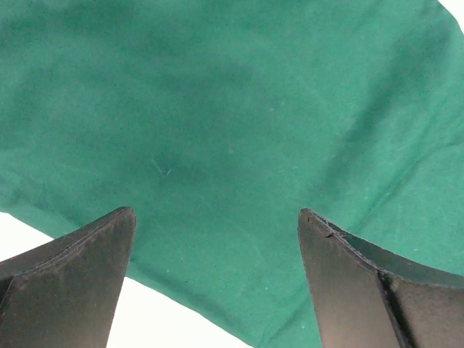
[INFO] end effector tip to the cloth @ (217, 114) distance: 9.5 centimeters
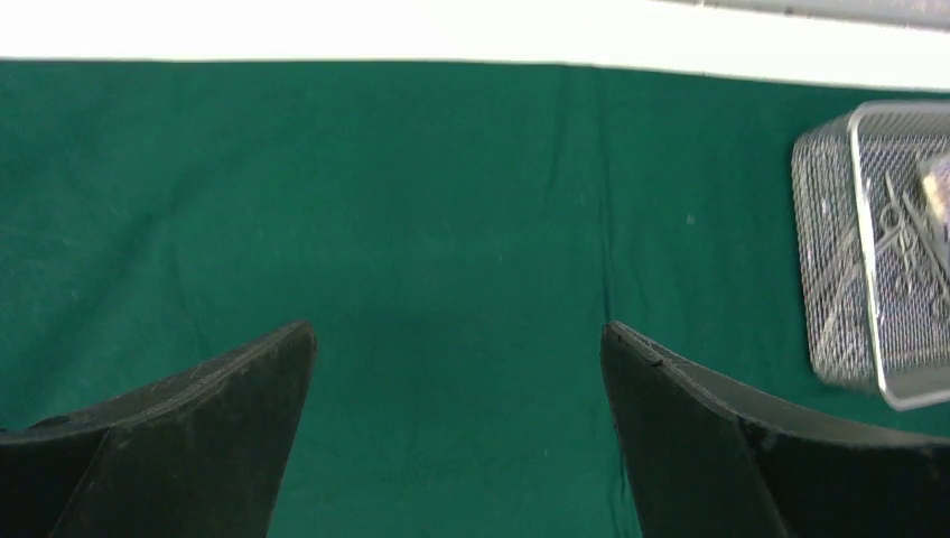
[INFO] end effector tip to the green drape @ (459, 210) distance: 22.8 centimeters
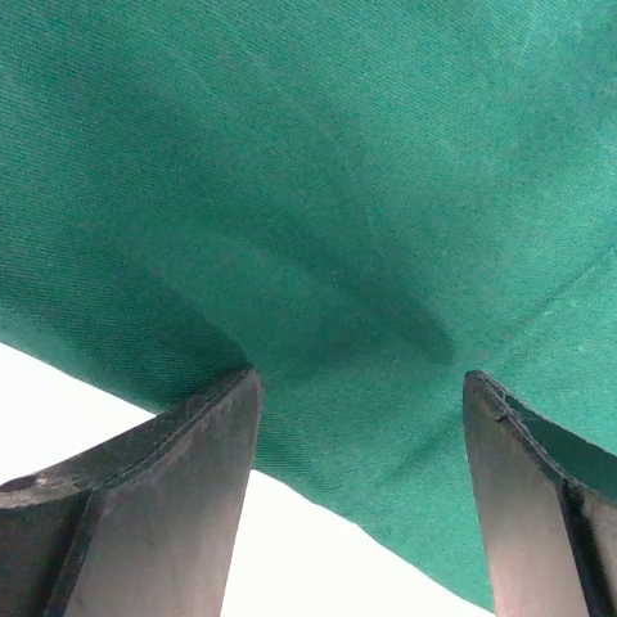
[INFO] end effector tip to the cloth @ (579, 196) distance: 7.9 centimeters
